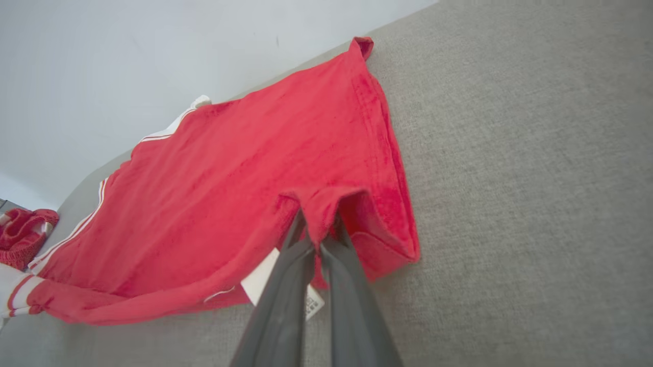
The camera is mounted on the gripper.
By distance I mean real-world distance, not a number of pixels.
Find the distance between pixel (186, 58) and pixel (578, 234). 66.0 centimetres
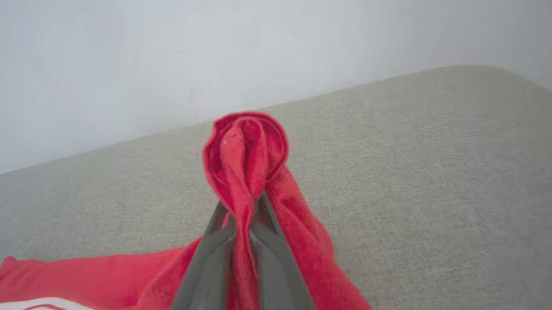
Find the distance between pixel (503, 121) and pixel (542, 132). 3.1 centimetres
